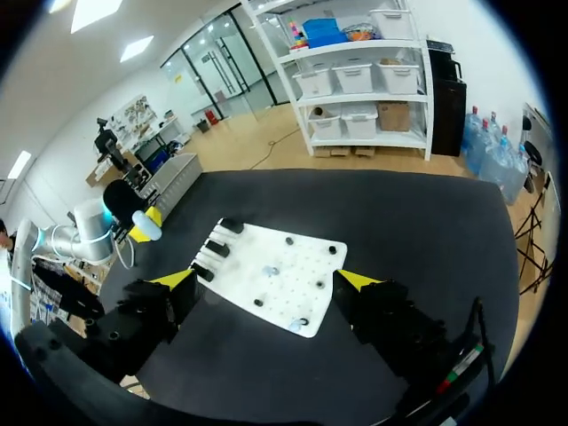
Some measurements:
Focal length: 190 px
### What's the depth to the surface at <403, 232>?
Approximately 25.8 centimetres.

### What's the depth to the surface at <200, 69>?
Approximately 318.2 centimetres.

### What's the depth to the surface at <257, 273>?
Approximately 31.3 centimetres.

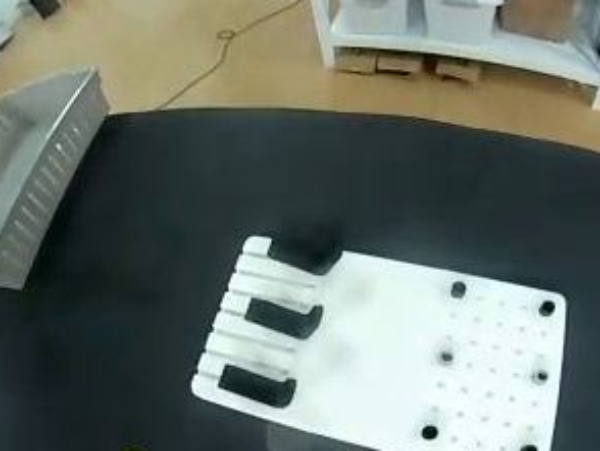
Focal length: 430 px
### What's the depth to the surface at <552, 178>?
Approximately 39.6 centimetres.

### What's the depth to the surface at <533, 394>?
Approximately 28.1 centimetres.

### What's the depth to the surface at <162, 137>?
Approximately 53.9 centimetres.

